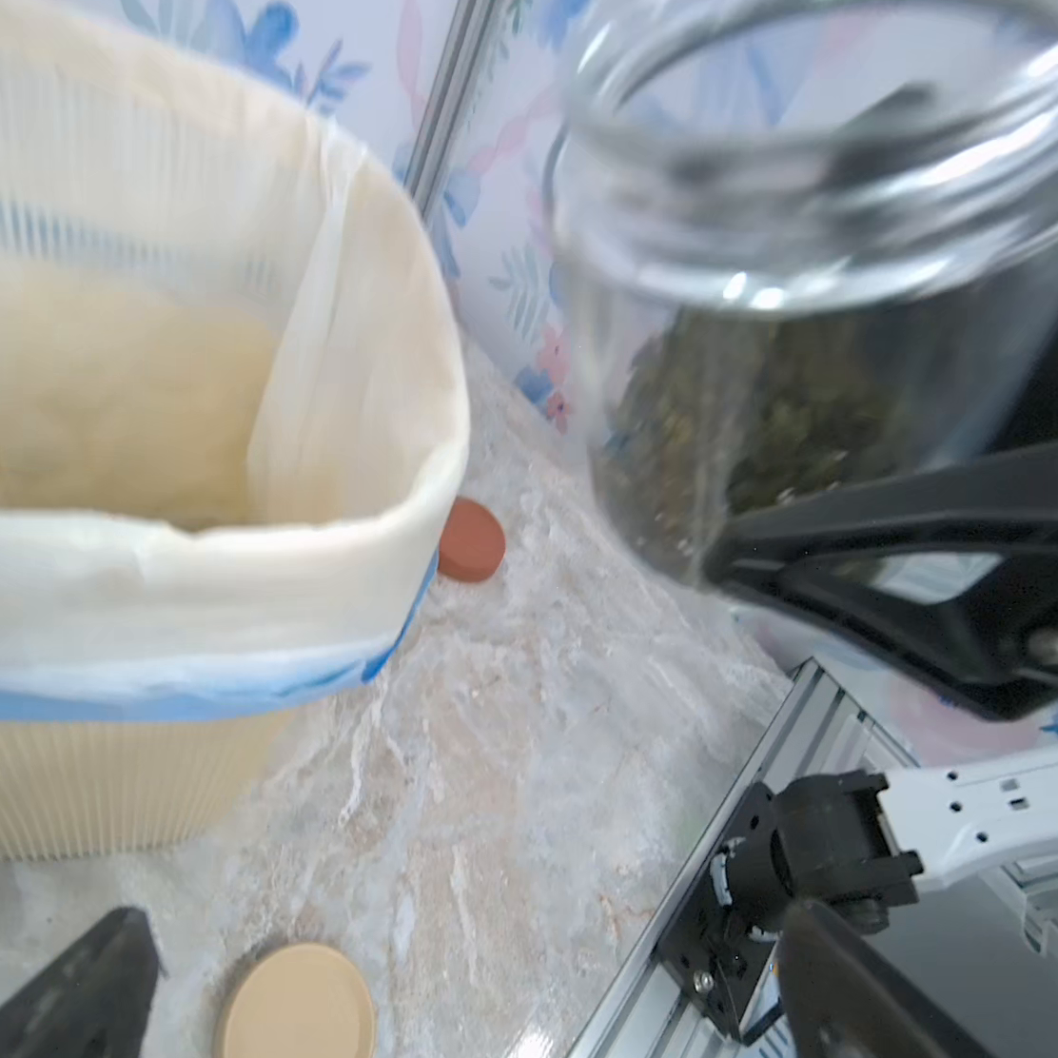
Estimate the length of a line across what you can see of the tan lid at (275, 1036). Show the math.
Physical span ≈ 8.3 cm
Edge pixels: (217, 1036), (375, 1036)
Span in the image = 375 − 217 = 158 px
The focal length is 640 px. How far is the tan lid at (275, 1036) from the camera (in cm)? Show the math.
Distance = focal length × physical span ÷ span in the image = 640 × 8.3 ÷ 158 = 33.6 cm
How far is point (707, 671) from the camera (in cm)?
62.9
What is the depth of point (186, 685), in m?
0.172
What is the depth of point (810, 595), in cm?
12.7
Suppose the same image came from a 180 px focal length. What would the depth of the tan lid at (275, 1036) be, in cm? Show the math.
Distance = focal length × physical span ÷ span in the image = 180 × 8.3 ÷ 158 = 9.5 cm
